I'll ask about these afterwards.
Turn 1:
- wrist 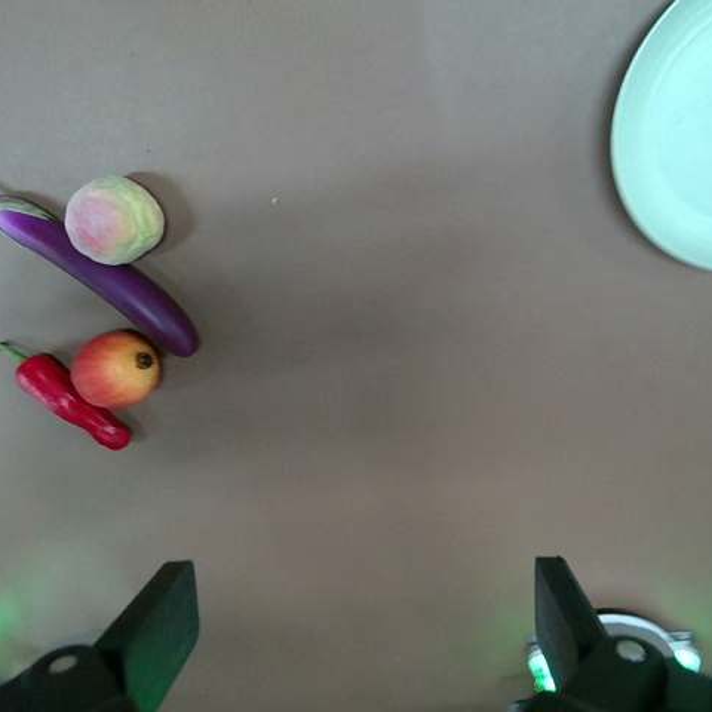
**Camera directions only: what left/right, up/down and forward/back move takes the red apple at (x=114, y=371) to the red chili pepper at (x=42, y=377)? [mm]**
left: 103, down: 7, forward: 51

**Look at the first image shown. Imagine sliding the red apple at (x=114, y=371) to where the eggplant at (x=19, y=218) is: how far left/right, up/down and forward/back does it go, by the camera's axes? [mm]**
left: 81, up: 143, back: 18

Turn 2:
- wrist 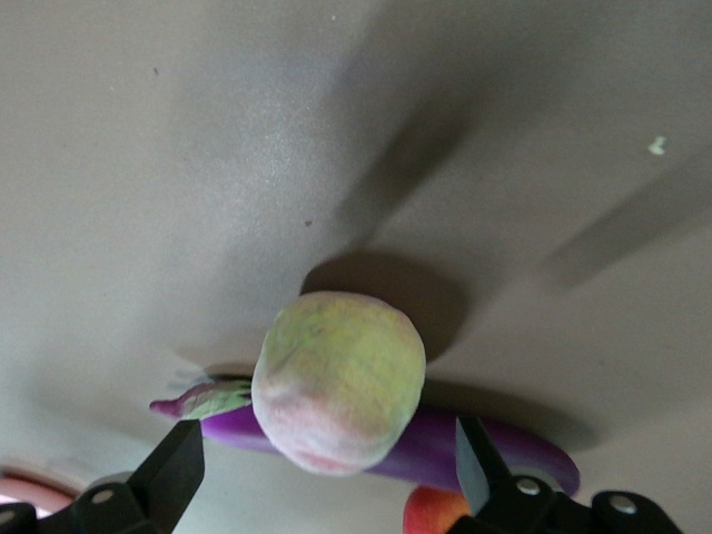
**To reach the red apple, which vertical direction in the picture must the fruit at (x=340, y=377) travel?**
down

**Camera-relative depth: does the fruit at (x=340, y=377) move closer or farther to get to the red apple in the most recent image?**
farther

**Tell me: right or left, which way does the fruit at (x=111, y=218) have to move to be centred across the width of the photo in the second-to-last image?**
right

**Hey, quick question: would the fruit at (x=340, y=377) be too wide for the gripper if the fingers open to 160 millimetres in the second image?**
no

